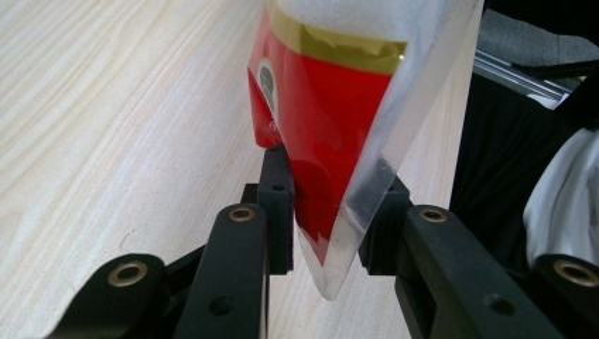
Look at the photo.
| farther one between pixel <495, 14> and pixel <174, 202> | pixel <495, 14> |
| pixel <125, 27> depth value (cm) | 22.8 |
| depth to pixel <55, 250> (cm) | 16.4 |
